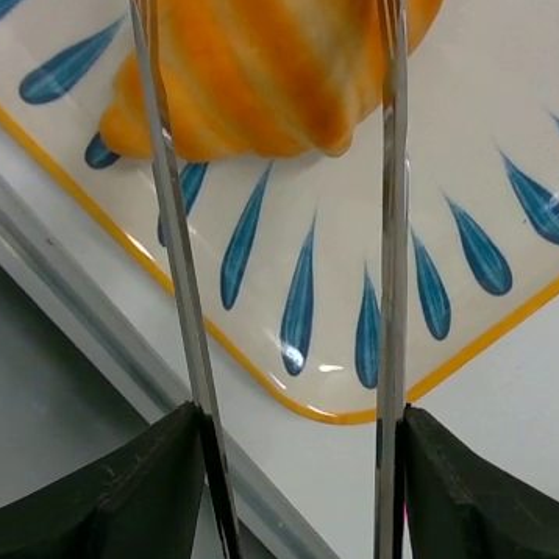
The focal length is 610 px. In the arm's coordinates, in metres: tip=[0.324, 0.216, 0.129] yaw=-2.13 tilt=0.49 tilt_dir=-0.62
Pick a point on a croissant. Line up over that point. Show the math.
Croissant: at (263, 66)
Going straight down, the gripper lands at: (303, 287)
Offset right in the picture: about -0.011 m
Offset up in the picture: about 0.083 m
Picture right, in the arm's axes = (cos(yaw), sin(yaw)) = (cos(-2.13), sin(-2.13)) = (-0.531, -0.848)
Picture up, in the arm's axes = (-sin(yaw), cos(yaw)) = (0.848, -0.531)
Move = offset right * picture right + offset up * picture up = -0.011 * (-0.531, -0.848) + 0.083 * (0.848, -0.531) = (0.076, -0.035) m
Goal = tip + move = (0.324, 0.216) + (0.076, -0.035) = (0.400, 0.181) m
Length of the move = sqrt(0.076^2 + (-0.035)^2) = 0.084 m
Lined up before moving (within 0.02 m)? 0.084 >= 0.02, so no
